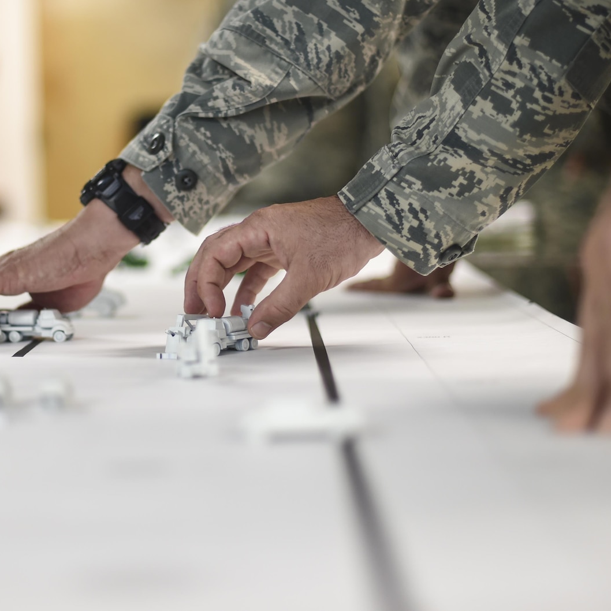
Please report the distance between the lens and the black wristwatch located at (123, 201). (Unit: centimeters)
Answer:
Depth: 135cm.
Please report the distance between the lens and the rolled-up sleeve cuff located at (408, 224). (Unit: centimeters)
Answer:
Depth: 123cm.
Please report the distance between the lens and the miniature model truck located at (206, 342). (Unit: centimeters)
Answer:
Depth: 111cm.
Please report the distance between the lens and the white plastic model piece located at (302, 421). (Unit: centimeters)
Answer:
Depth: 94cm.
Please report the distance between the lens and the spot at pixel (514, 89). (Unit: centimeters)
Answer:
Depth: 119cm.
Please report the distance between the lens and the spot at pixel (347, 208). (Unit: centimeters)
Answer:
Depth: 125cm.
